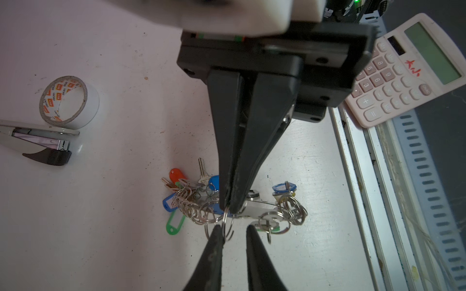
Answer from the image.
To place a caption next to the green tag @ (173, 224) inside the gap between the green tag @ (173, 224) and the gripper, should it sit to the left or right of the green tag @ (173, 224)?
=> Right.
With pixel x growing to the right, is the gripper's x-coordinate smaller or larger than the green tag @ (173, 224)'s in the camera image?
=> Larger.
